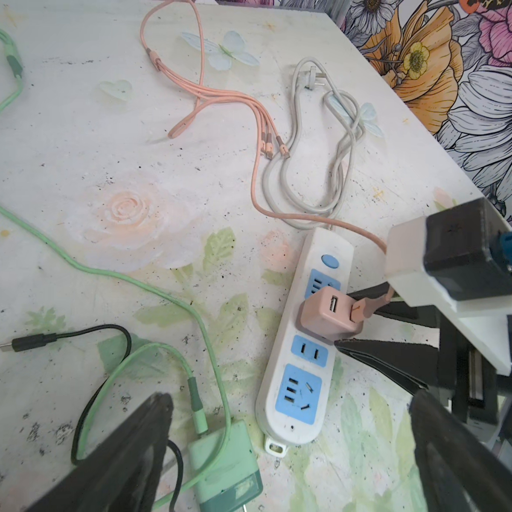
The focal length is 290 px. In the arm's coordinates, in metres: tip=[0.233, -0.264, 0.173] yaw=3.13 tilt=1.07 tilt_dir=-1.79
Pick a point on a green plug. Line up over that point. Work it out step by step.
Green plug: at (224, 465)
Going straight down, the gripper lands at: (218, 429)
Gap right in the image ≈ 0.006 m
Gap up in the image ≈ -0.020 m
Image right, in the arm's axes = (cos(yaw), sin(yaw)) = (cos(3.13), sin(3.13)) = (-1.000, 0.012)
Image up, in the arm's axes = (-sin(yaw), cos(yaw)) = (-0.012, -1.000)
Move = gap right × image right + gap up × image up = 0.006 × (-1.000, 0.012) + (-0.020) × (-0.012, -1.000) = (-0.006, 0.020) m
New position = tip + move = (0.233, -0.264) + (-0.006, 0.020) = (0.227, -0.244) m
Length of the move = √((-0.006)² + 0.020²) = 0.021 m
Lined up already (within 0.02 m)? 0.021 ≥ 0.02, so no
